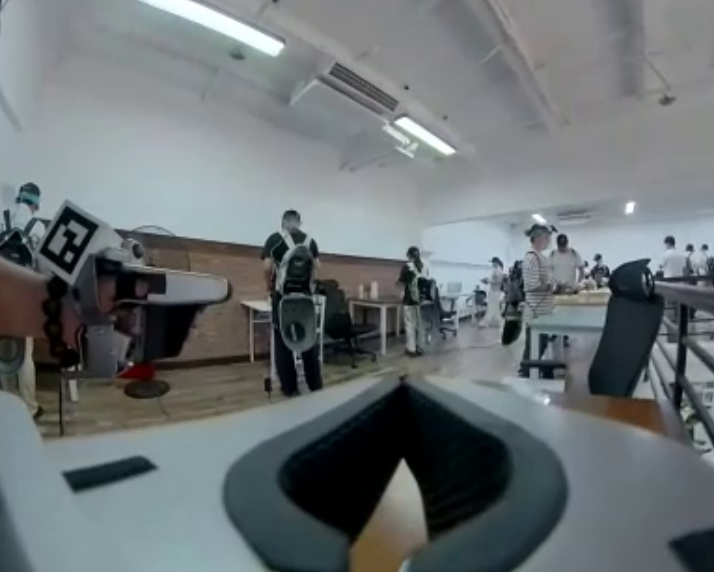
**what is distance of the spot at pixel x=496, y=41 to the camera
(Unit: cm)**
179 centimeters

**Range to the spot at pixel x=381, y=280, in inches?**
182 inches

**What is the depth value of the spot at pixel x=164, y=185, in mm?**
2563 millimeters

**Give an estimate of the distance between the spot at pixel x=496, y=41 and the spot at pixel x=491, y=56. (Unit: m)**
0.34 meters

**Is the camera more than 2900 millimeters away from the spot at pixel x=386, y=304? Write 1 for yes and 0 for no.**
1

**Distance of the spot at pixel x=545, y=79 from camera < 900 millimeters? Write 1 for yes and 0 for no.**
0

